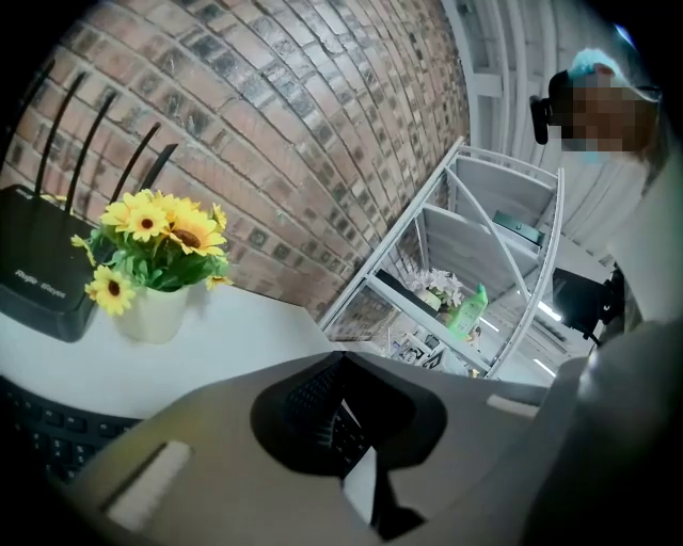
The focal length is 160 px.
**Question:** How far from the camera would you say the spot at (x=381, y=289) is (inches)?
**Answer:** Around 24.0 in.

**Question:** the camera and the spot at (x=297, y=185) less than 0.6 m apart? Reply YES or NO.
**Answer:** YES

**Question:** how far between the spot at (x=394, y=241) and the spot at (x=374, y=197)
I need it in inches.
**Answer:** I'd say 8.3 in.

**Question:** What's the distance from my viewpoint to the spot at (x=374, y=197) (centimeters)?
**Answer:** 54.7 cm from the camera.

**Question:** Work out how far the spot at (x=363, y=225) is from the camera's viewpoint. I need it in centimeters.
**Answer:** The camera is 58.7 cm from the spot at (x=363, y=225).

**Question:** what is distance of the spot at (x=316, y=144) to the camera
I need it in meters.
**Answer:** Around 0.332 m.

